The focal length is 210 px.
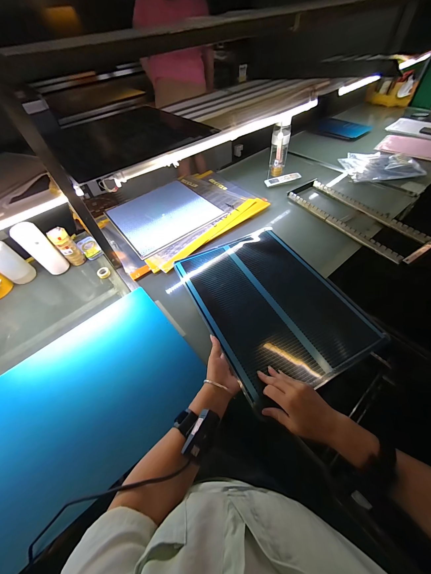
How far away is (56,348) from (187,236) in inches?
20.44

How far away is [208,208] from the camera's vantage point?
2.868ft

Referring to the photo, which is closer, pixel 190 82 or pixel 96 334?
pixel 96 334

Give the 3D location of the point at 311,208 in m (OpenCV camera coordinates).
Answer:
(0.370, -0.302, 0.819)

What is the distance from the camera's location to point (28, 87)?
4.336 ft

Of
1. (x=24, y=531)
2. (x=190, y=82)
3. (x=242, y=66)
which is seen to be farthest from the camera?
(x=242, y=66)

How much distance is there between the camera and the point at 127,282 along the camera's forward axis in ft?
2.241

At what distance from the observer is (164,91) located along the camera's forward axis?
4.228 ft

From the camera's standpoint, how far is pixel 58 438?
19.24 inches

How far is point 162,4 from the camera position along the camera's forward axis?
3.556 ft

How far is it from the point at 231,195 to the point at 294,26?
0.497 metres

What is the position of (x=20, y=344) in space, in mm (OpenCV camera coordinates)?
(-536, 158, 585)

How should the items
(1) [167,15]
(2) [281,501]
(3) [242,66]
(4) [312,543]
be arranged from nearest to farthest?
(4) [312,543]
(2) [281,501]
(1) [167,15]
(3) [242,66]

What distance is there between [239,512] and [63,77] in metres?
2.435

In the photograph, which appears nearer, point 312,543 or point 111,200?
point 312,543

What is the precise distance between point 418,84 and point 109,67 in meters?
2.069

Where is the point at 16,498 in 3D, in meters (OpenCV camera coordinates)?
(-0.387, 0.411, 0.413)

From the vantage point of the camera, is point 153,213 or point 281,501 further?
point 153,213

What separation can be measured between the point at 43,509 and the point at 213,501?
16.34 inches

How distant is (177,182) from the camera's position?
3.349ft

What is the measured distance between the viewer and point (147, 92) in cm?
137.6

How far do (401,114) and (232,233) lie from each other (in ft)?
4.842

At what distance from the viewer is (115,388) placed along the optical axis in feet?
1.862
